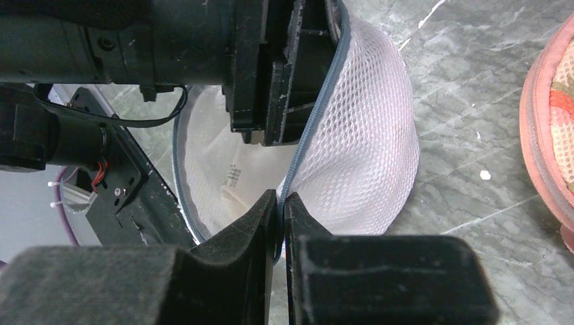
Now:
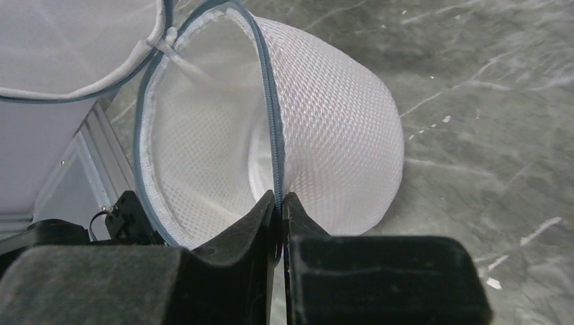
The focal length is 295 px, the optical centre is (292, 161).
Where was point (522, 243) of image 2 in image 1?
[419, 26]
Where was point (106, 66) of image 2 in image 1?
out of view
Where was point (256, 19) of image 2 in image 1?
out of view
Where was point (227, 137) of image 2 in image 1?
out of view
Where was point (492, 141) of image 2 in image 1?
out of view
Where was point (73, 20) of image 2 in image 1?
out of view
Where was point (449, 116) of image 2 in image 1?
out of view
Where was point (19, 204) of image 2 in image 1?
out of view
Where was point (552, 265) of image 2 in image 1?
[441, 35]
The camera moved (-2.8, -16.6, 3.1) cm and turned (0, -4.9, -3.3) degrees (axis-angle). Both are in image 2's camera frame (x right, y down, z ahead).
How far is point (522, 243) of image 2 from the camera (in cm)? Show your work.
Same point in image 1: (419, 26)
Lens distortion: small
With the camera's turn undone = (419, 26) rotated by (0, 4.9, 3.3) degrees = (458, 29)
Disparity in y = 29 - 243 = -214 px
Pixels from centre = 29 - 161 = -132 px
Depth = (focal length * move down - pixels from centre * move ahead) / disparity = (295 * (-16.6) - (-132) * 3.1) / (-214) = (-4897 - (-409.2)) / (-214) = -4487.8 / (-214) = 21.0 cm
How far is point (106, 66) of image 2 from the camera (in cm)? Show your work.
Same point in image 1: out of view, so can't triangulate
Estimated depth ≈ 20.5 cm
